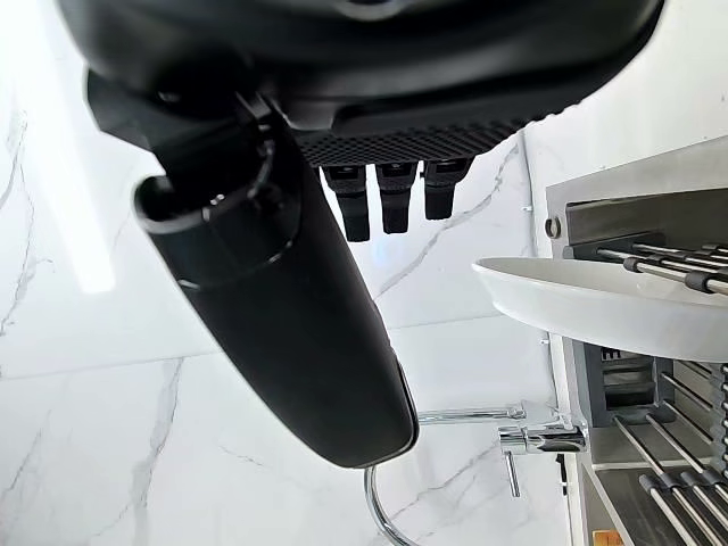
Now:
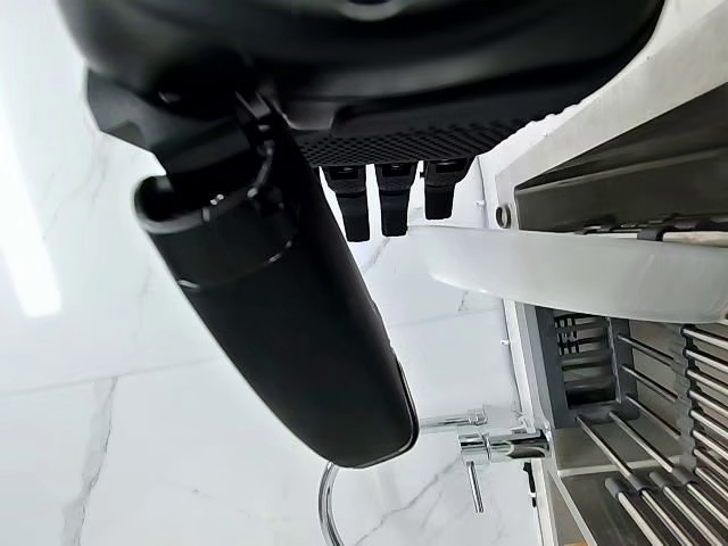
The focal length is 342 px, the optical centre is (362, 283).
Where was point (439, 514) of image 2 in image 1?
[472, 495]
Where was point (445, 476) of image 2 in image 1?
[480, 461]
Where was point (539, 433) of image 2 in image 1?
[576, 430]
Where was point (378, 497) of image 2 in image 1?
[414, 476]
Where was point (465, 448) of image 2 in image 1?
[502, 439]
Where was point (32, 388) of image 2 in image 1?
[107, 364]
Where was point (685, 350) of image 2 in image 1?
[723, 367]
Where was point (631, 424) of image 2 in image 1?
[666, 427]
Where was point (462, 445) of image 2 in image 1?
[500, 435]
